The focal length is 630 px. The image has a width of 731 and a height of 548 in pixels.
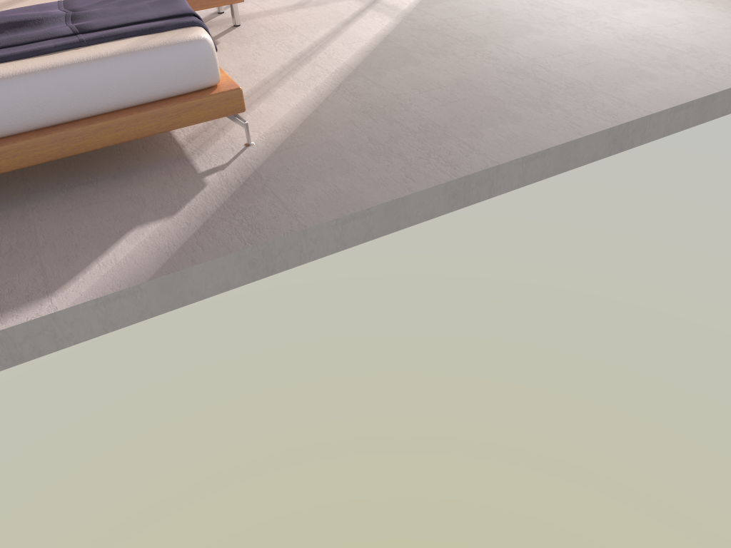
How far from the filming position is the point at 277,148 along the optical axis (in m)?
3.22

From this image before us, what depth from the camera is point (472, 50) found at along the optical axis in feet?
13.7

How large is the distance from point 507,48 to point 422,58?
574mm

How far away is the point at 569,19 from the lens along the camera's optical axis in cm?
458

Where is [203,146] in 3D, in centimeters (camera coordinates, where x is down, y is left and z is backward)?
(-66, 84, -328)

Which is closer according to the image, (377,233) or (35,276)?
(35,276)

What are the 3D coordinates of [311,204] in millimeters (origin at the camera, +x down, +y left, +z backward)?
(-307, 237, -2789)

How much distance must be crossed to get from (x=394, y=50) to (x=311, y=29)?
793mm

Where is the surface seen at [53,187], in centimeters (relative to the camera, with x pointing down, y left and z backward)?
(-41, 149, -302)

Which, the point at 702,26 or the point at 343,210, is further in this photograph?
the point at 702,26

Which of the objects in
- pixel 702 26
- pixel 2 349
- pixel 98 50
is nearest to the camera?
pixel 2 349

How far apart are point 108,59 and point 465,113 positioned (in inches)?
70.7

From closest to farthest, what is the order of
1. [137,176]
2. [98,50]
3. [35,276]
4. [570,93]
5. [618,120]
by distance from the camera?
[35,276] → [98,50] → [137,176] → [618,120] → [570,93]

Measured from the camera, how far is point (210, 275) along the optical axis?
2538 millimetres

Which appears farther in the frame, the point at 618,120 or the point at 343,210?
the point at 618,120

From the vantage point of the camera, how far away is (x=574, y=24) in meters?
4.49

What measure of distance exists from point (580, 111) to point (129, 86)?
2.28 metres

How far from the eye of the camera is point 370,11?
4974 mm

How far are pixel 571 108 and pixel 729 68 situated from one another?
1.13 meters

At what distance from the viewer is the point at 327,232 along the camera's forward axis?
2.71 meters

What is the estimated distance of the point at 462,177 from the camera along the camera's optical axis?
2.92 m

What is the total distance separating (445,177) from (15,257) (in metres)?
1.87

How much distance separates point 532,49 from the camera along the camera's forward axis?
4145 millimetres
